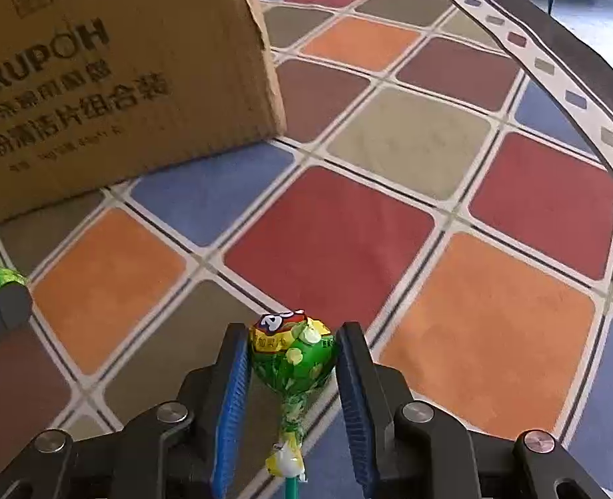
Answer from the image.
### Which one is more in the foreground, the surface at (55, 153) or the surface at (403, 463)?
the surface at (403, 463)

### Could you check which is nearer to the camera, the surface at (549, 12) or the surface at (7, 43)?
the surface at (7, 43)

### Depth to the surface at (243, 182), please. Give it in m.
0.194 metres

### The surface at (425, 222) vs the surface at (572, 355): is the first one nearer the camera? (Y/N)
N

